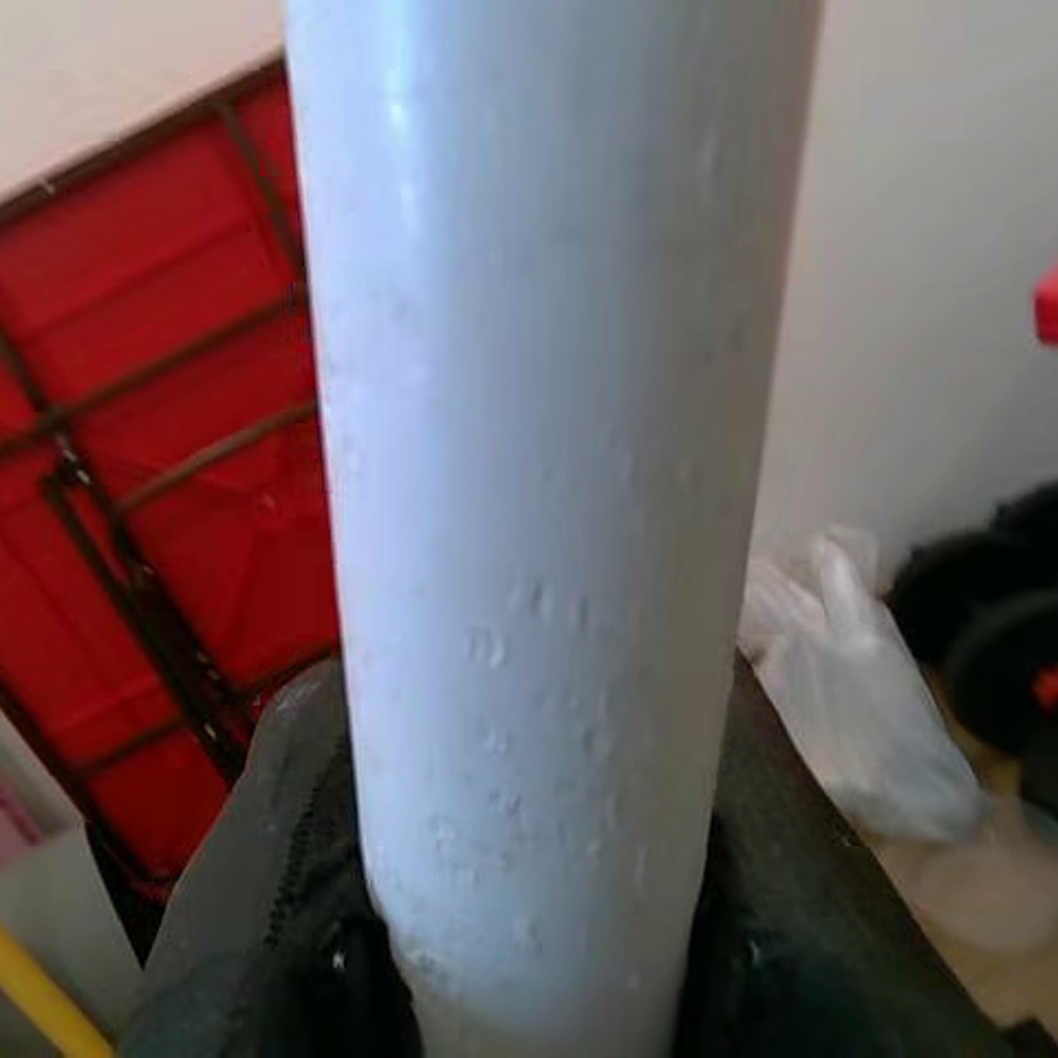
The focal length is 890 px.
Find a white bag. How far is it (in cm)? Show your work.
Location: (829, 655)
Opposite edges: (804, 586), (913, 839)
Span in the image = sqrt((913 - 804)^2 + (839 - 586)^2) = 275 px
Actual span ≈ 28.7 cm
Distance from the camera = focal length * actual span / span in the image = 890 * 28.7 / 275 = 92.9 cm
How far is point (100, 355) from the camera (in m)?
0.948
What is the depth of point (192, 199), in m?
0.910
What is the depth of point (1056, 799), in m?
0.859
